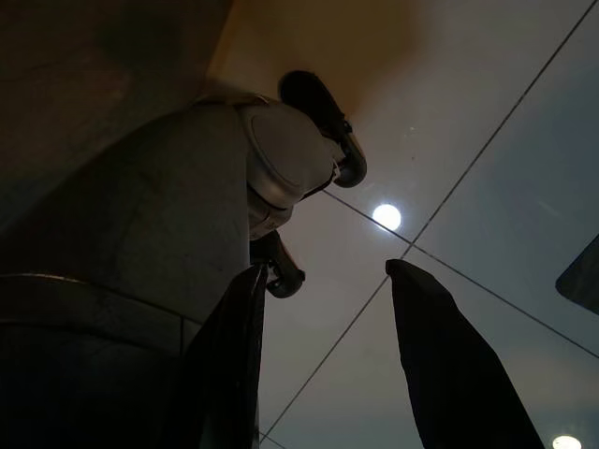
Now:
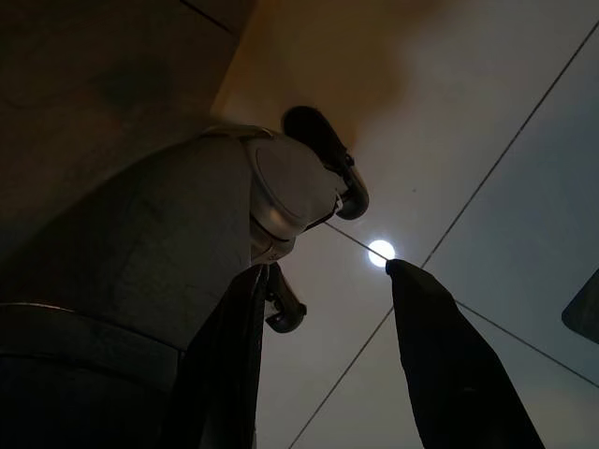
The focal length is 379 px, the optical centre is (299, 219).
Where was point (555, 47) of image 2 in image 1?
[533, 94]
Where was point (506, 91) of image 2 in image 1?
[488, 131]
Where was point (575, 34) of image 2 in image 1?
[551, 84]
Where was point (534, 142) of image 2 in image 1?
[514, 181]
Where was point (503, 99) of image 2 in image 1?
[485, 139]
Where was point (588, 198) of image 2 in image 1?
[563, 236]
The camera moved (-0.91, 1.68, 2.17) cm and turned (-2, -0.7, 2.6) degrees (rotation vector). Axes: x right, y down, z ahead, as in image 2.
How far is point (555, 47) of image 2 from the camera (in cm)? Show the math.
Match in image 1: (533, 94)
Lens distortion: small
Without the rotation = (533, 94) rotated by (2, 0.7, -2.6) degrees = (536, 67)
Disparity in y = 67 - 47 = 20 px
Pixels from centre = 67 - 219 = -152 px
Depth = (focal length · move down - pixels from centre · move ahead) / disparity = (379 · 1.68 - (-152) · 2.17) / 20 = (636.72 - (-329.84)) / 20 = 966.56 / 20 = 48.3 cm
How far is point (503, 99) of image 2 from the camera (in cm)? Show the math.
Match in image 1: (485, 139)
Lens distortion: small
Without the rotation = (485, 139) rotated by (2, 0.7, -2.6) degrees = (488, 116)
Disparity in y = 116 - 99 = 17 px
Pixels from centre = 116 - 219 = -103 px
Depth = (focal length · move down - pixels from centre · move ahead) / disparity = (379 · 1.68 - (-103) · 2.17) / 17 = (636.72 - (-223.51)) / 17 = 860.23 / 17 = 50.6 cm
